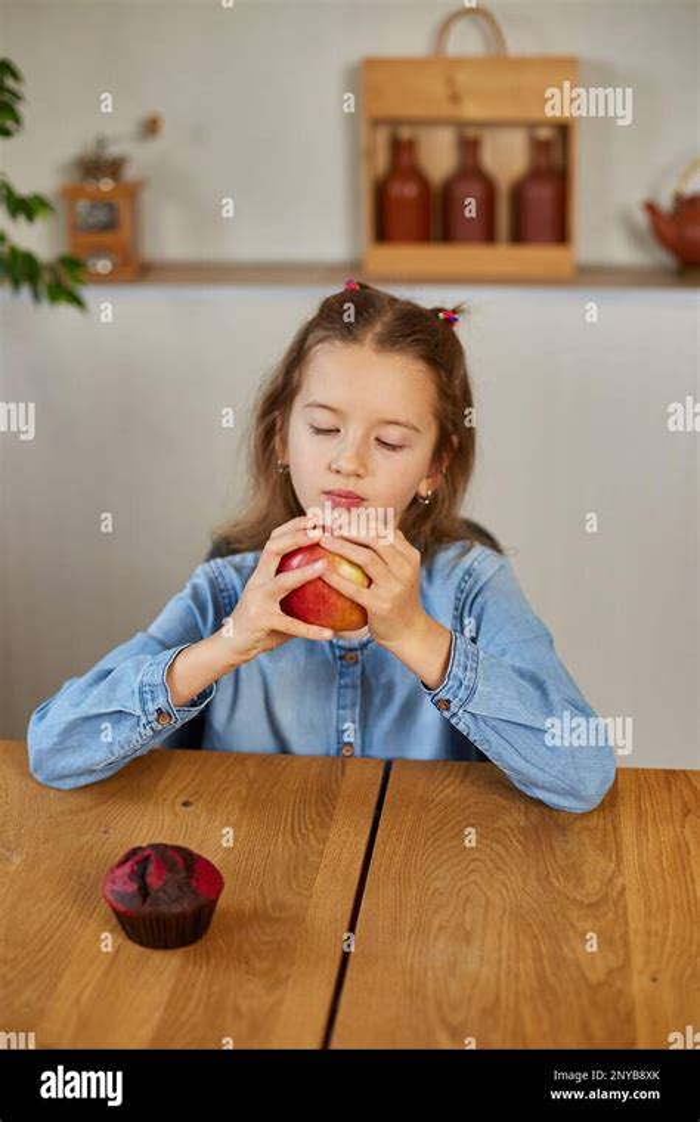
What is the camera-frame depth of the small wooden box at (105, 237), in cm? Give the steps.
Edges: (104, 180), (103, 282)
True size across the view ≈ 22.3 cm
Size in pixels = √((104 - 103)² + (282 - 180)²) = 102 px
Focal length ≈ 1410 px
Depth = focal length · true size / size in pixels = 1410 · 22.3 / 102 = 308.3 cm
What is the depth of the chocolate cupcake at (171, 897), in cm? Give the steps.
Edges: (103, 887), (223, 887)
True size across the view ≈ 10.4 cm
Size in pixels = 223 - 103 = 120 px
Depth = focal length · true size / size in pixels = 1410 · 10.4 / 120 = 122.2 cm
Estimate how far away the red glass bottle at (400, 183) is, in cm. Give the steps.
Edges: (403, 136), (403, 244)
True size across the view ≈ 23.2 cm
Size in pixels = 244 - 136 = 108 px
Depth = focal length · true size / size in pixels = 1410 · 23.2 / 108 = 302.9 cm
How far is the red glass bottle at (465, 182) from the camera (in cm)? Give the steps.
Edges: (469, 134), (468, 244)
True size across the view ≈ 23.5 cm
Size in pixels = √((469 - 468)² + (244 - 134)²) = 110 px
Depth = focal length · true size / size in pixels = 1410 · 23.5 / 110 = 301.2 cm
